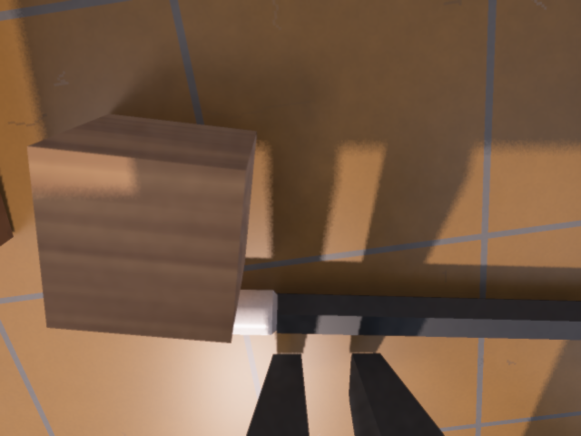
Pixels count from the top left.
- Ranking the surface at 488,371 and the surface at 396,133 by distance from the camera, which comes out farther? Format: JSON
- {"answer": "surface at 488,371"}
- Now determine: the pencil at 406,316 or the block at 142,226, which is farther from the camera? Format: JSON
- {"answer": "pencil"}
- Distance of the surface at 176,377 from the lens, in metres? Format: JSON
- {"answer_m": 0.108}
- Check which of the surface at 306,58 and the surface at 457,414 is farther from the camera. Format: JSON
- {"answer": "surface at 457,414"}
- the depth at the surface at 31,306, in metres? Format: JSON
- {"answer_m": 0.099}
- Find the distance between the surface at 544,424 and the camera. In metres, please. Format: JSON
- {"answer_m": 0.116}
- The block at 142,226 is how far from the pencil at 406,316, in metres? Format: JSON
- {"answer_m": 0.058}
- Now find how far the surface at 457,414 is from the surface at 31,306. In metres, please. Format: JSON
- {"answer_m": 0.110}
